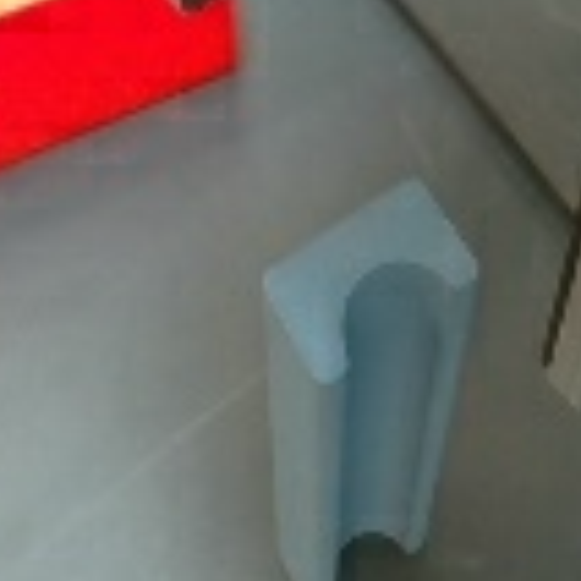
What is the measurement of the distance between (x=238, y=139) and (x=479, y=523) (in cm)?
14.0

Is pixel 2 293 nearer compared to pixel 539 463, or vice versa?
pixel 539 463

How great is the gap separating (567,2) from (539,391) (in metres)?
0.11

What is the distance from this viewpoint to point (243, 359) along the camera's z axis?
0.918 feet

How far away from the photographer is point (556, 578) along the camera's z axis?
244 mm

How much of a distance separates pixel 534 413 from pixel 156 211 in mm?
141

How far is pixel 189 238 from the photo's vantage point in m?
0.30

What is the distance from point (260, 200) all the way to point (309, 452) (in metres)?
0.14

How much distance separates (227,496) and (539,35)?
165 millimetres

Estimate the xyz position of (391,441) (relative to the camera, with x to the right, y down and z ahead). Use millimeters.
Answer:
(26, 29, 217)

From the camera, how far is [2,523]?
0.26 m

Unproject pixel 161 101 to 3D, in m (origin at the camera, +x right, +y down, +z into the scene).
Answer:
(-0.049, -0.054, 0.332)

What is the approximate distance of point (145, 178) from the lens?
1.034 ft

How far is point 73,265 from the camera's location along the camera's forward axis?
29.8 cm

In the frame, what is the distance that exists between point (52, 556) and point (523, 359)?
0.503 ft

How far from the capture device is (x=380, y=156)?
0.32 metres

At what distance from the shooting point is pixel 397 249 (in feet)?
0.57

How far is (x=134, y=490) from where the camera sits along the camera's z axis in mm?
260

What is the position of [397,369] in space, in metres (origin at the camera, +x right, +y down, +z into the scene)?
(0.025, 0.014, 0.197)
